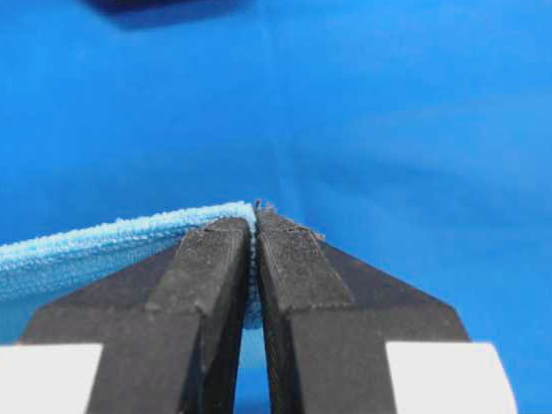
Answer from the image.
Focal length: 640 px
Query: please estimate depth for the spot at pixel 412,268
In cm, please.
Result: 29.6 cm
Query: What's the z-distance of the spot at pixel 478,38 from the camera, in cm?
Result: 33.9 cm
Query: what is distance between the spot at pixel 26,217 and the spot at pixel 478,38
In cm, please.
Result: 25.3 cm
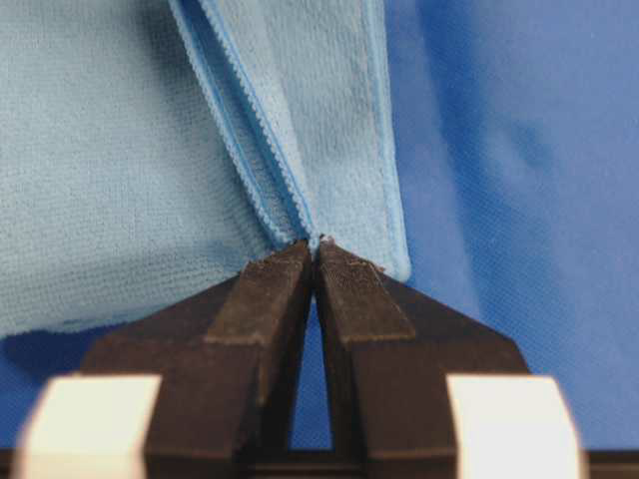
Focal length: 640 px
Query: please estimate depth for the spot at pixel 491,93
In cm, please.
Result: 21.0 cm
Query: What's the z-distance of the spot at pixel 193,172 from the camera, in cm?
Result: 18.5 cm
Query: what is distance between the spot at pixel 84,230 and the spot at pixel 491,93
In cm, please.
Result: 13.6 cm
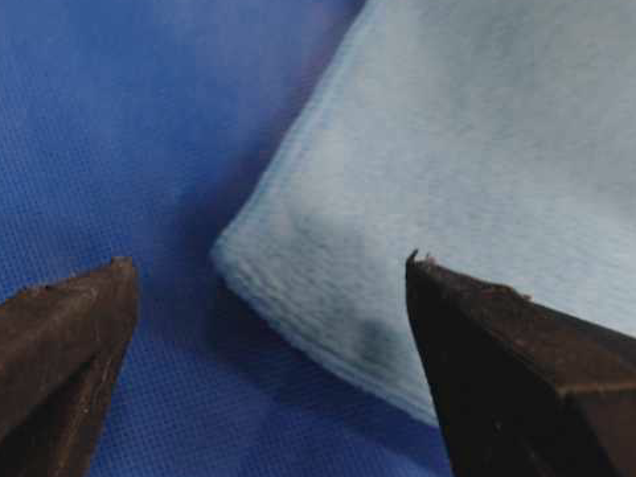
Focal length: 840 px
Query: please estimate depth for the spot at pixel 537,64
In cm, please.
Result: 19.9 cm
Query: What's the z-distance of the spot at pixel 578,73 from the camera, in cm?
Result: 19.8 cm
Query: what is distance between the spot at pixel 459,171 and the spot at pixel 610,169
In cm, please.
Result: 3.3 cm
